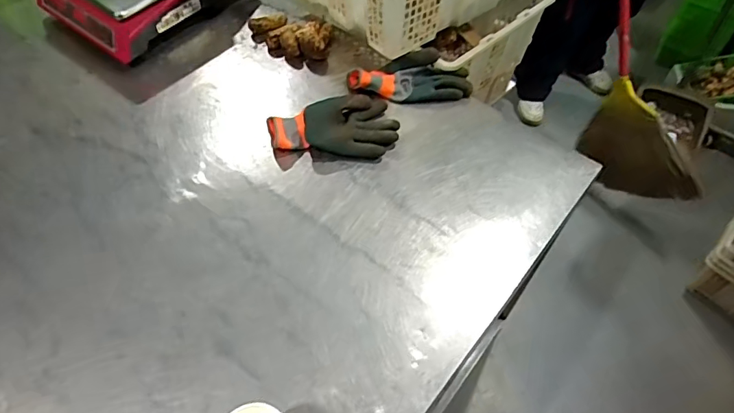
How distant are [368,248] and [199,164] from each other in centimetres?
30.7

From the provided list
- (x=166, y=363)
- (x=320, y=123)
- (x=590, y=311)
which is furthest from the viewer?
(x=590, y=311)

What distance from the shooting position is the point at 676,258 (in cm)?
133.7

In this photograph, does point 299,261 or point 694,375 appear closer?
point 299,261

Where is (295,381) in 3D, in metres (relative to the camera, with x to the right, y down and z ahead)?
(-0.084, 0.204, 0.568)

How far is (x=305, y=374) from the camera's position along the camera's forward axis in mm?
573

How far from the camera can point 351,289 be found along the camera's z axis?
63.6 cm

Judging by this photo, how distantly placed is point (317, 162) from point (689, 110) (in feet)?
4.12

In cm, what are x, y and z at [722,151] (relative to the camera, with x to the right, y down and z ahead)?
(104.9, -16.1, 143.1)

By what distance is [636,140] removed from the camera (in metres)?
1.28

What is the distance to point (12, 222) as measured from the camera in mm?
694

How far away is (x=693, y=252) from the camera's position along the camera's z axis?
1.29 metres

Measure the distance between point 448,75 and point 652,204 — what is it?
844 millimetres

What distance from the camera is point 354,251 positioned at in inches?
26.16

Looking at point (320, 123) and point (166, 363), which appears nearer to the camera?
point (166, 363)

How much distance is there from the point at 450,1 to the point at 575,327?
90.7 cm

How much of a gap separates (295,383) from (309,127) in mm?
381

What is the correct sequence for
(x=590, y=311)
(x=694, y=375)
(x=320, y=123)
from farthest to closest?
(x=590, y=311) > (x=694, y=375) > (x=320, y=123)

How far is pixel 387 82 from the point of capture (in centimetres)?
81.7

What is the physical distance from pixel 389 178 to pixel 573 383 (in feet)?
2.82

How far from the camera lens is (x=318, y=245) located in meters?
0.67

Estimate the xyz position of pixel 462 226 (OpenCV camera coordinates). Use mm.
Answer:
(135, 29, 691)

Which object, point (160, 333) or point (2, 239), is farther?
point (2, 239)
